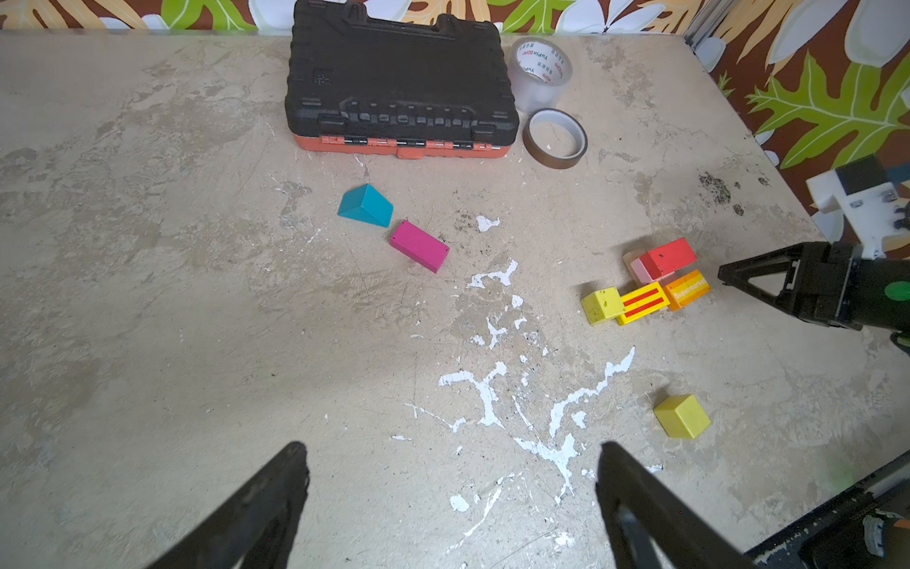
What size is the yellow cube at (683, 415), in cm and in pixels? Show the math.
Real span ≈ 4.2 cm
Edges: (664, 428), (700, 405)
Apparent span = √((700 − 664)² + (428 − 405)²) = 43 px
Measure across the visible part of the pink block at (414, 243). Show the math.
Real span ≈ 6.0 cm
Edges: (395, 231), (443, 261)
Apparent span = √((443 − 395)² + (261 − 231)²) = 57 px
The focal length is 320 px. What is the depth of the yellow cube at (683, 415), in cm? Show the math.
Depth = focal length × real span ÷ apparent span = 320 × 4.2 ÷ 43 = 31.3 cm
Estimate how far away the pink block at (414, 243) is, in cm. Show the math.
Depth = focal length × real span ÷ apparent span = 320 × 6.0 ÷ 57 = 33.7 cm
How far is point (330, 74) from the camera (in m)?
0.36
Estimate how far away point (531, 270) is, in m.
0.38
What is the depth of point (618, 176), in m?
0.46
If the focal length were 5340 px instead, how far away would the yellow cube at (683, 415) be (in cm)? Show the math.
Depth = focal length × real span ÷ apparent span = 5340 × 4.2 ÷ 43 = 521.6 cm
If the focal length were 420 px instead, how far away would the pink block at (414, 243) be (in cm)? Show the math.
Depth = focal length × real span ÷ apparent span = 420 × 6.0 ÷ 57 = 44.2 cm
